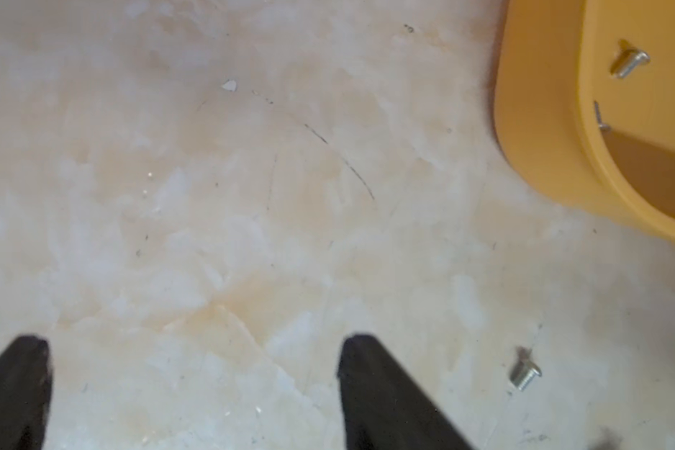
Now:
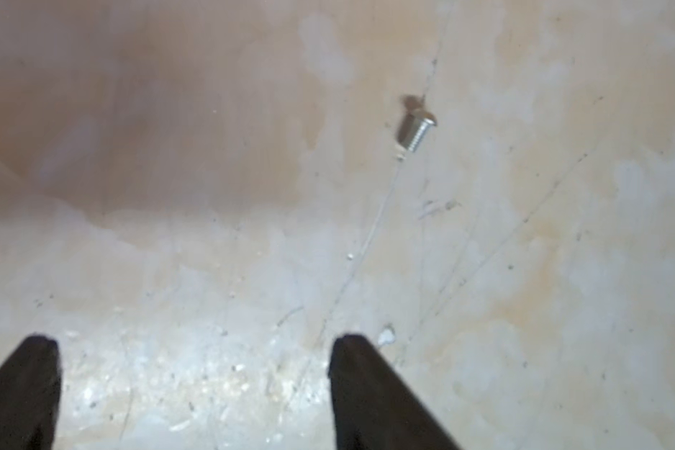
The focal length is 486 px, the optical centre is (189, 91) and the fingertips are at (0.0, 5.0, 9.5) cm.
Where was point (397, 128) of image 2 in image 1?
[510, 369]
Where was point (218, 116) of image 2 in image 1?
[391, 332]
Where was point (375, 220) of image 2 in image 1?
[487, 436]
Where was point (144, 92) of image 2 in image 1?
[345, 304]
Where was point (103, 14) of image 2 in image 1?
[328, 244]
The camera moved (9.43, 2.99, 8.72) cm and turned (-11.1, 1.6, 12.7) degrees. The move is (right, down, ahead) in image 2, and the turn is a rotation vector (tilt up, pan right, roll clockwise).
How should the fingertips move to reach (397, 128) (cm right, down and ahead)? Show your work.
In image 1: (510, 369)
Lens distortion: small
Without the rotation = (510, 369) rotated by (11.1, -1.6, -12.7) degrees = (508, 186)
Disparity in x = 508 - 397 = 111 px
Pixels from centre = 508 - 189 = 319 px
Depth = (focal length · move right - pixels from centre · move ahead) / disparity = (486 · 9.43 - 319 · 8.72) / 111 = (4582.98 - 2781.68) / 111 = 1801.3 / 111 = 16.2 cm
Right of the camera = (x - centre x) · depth / focal length = (397 - 189) · 16.2 / 486 = 6.9 cm
Down from the camera = (y - centre y) · depth / focal length = (128 - 91) · 16.2 / 486 = 1.2 cm
Offset = (right, down, depth) - fingertips = (6.9, 1.2, 16.2) - (0.0, 5.0, 9.5) = (6.9, -3.8, 6.7) cm
Between the fingers? no
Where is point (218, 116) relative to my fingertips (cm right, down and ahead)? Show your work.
In image 1: (391, 332)
Lens distortion: small
Without the rotation = (391, 332) rotated by (11.1, -1.6, -12.7) degrees = (398, 179)
Disparity in x = 398 - 218 = 180 px
Pixels from centre = 398 - 189 = 209 px
Depth = (focal length · move right - pixels from centre · move ahead) / disparity = (486 · 9.43 - 209 · 8.72) / 180 = (4582.98 - 1822.48) / 180 = 2760.5 / 180 = 15.3 cm
Right of the camera = (x - centre x) · depth / focal length = (218 - 189) · 15.3 / 486 = 0.9 cm
Down from the camera = (y - centre y) · depth / focal length = (116 - 91) · 15.3 / 486 = 0.8 cm
Offset = (right, down, depth) - fingertips = (0.9, 0.8, 15.3) - (0.0, 5.0, 9.5) = (0.9, -4.2, 5.8) cm
Between the fingers? no
